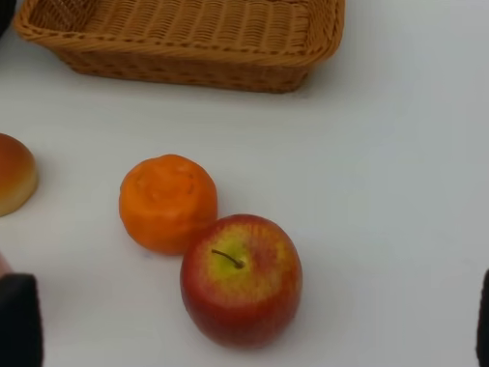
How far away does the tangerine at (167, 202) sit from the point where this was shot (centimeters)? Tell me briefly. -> The camera is separated from the tangerine at (167, 202) by 39.9 centimeters.
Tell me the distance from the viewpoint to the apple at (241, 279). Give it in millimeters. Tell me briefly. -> The range from the camera to the apple at (241, 279) is 343 millimeters.
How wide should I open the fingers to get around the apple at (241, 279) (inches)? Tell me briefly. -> The width across the apple at (241, 279) works out to 2.9 inches.
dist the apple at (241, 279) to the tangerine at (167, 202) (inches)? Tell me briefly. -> Between the apple at (241, 279) and the tangerine at (167, 202), the distance is 3.4 inches.
